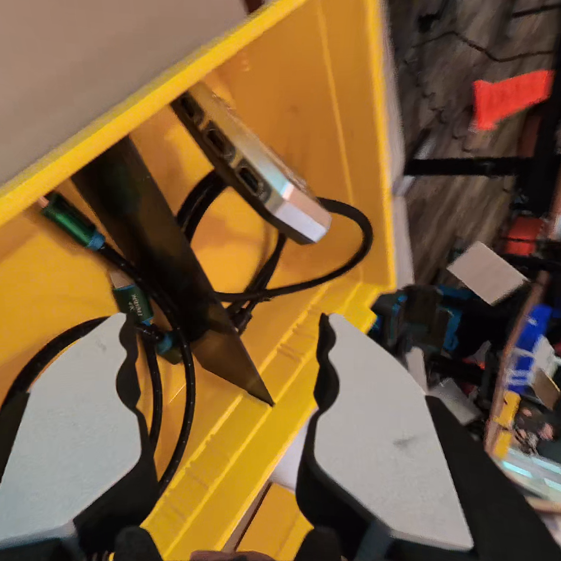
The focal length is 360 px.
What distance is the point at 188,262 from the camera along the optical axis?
18.1 cm

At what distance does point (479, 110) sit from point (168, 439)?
10.540ft

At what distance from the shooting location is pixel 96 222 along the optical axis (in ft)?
0.67

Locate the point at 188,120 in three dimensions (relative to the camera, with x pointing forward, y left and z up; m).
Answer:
(0.174, 0.044, 0.070)

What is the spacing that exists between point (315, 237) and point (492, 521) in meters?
0.12

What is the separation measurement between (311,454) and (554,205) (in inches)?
78.05

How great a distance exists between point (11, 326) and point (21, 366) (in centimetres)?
2.4

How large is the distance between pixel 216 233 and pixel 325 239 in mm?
91

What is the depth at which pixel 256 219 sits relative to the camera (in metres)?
0.32

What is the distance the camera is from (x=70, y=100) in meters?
0.19

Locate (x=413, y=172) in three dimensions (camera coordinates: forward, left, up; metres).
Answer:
(2.305, -0.705, 0.568)

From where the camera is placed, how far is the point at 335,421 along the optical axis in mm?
80

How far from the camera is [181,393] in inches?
10.95

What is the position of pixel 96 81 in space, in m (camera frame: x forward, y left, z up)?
(0.201, 0.100, 0.103)

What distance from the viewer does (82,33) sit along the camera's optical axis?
192 mm

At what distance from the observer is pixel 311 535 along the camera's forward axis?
55mm

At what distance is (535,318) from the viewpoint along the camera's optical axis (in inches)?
112.76
